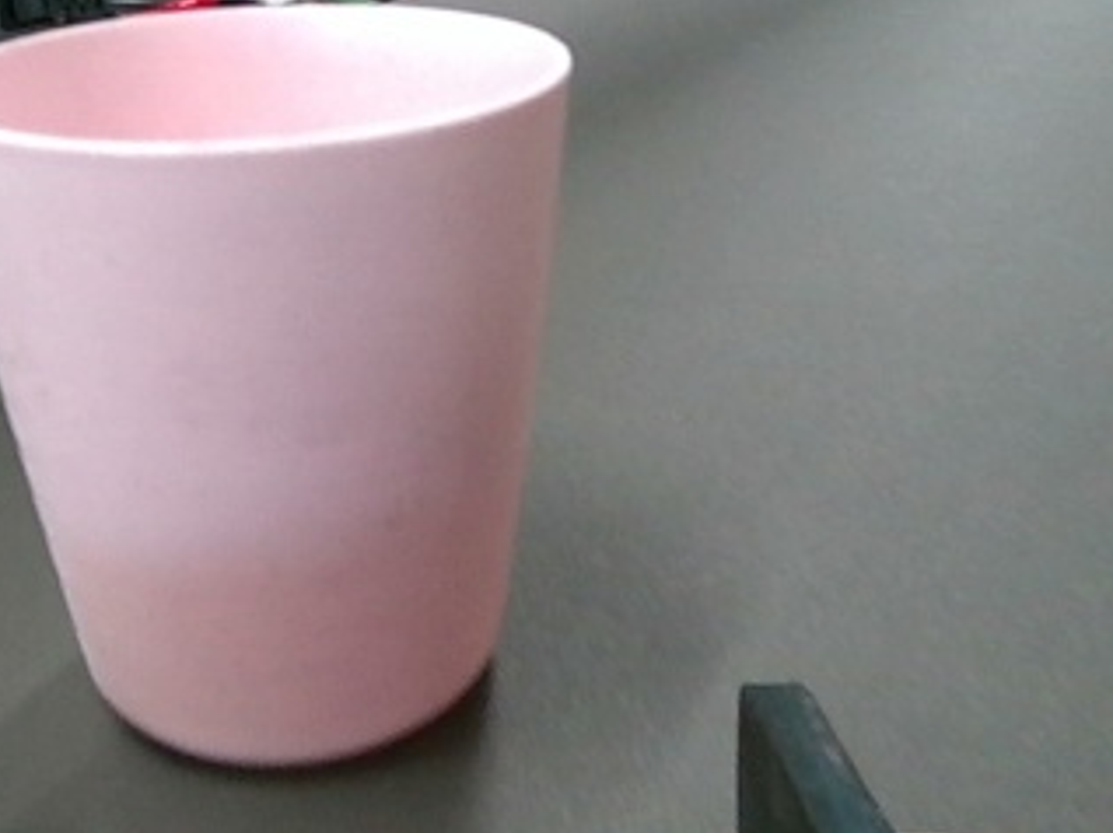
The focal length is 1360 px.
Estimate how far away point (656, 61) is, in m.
0.55
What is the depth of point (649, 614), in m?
0.19
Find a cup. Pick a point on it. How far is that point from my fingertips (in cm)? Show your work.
Where the fingertips would meet: at (349, 780), depth ~ 16.4 cm
Cup: at (253, 411), depth ~ 13.7 cm
Forward = object depth - fingertip depth = 13.7 - 16.4 = -2.7 cm
Right of the fingertips ~ -0.8 cm
Down from the fingertips ~ -4.8 cm
Total distance = sqrt(forward**2 + right**2 + down**2) = sqrt((-2.7)**2 + (-0.8)**2 + (-4.8)**2) = 5.6 cm
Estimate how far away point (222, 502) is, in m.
0.14
